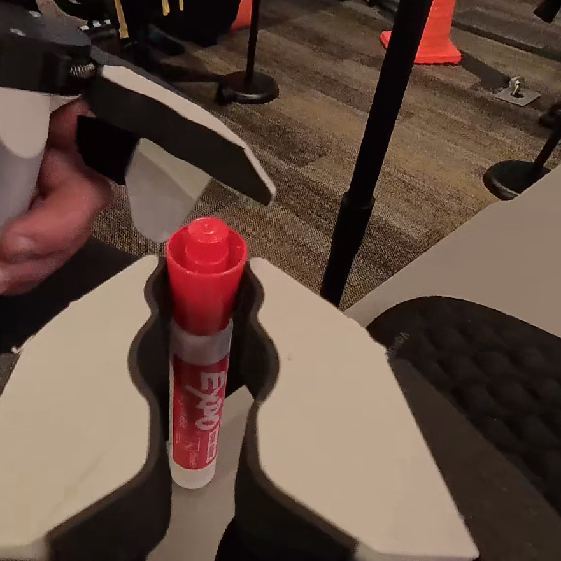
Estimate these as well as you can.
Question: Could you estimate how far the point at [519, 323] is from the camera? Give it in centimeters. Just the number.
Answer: 26.2

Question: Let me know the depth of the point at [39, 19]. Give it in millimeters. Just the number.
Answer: 210

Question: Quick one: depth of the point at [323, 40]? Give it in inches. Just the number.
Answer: 101.9

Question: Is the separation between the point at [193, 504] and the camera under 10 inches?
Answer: Yep

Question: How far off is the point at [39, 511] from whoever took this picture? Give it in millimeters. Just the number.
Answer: 60

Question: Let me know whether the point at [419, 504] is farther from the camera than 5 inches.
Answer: Nope

